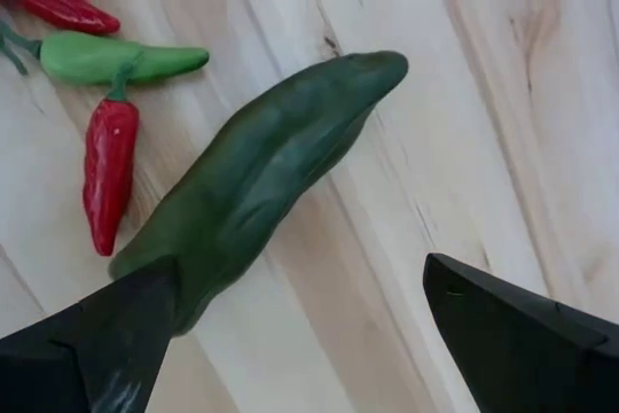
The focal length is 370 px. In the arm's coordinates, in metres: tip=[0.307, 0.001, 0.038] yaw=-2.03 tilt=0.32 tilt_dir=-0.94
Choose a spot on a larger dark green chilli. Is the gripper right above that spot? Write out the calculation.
Larger dark green chilli: at (264, 172)
Spot straight below the gripper: (279, 245)
Gap right in the picture: about -0.011 m
Gap up in the picture: about 0.029 m
Picture right, in the arm's axes = (cos(yaw), sin(yaw)) = (cos(-2.03), sin(-2.03)) = (-0.443, -0.896)
Picture up, in the arm's axes = (-sin(yaw), cos(yaw)) = (0.896, -0.443)
Move = gap right * picture right + gap up * picture up = -0.011 * (-0.443, -0.896) + 0.029 * (0.896, -0.443) = (0.031, -0.003) m
Target = tip + move = (0.307, 0.001) + (0.031, -0.003) = (0.338, -0.002) m
Distance to move = sqrt(0.031^2 + (-0.003)^2) = 0.031 m
Lined up (within 0.02 m)? 0.031 >= 0.02, so no
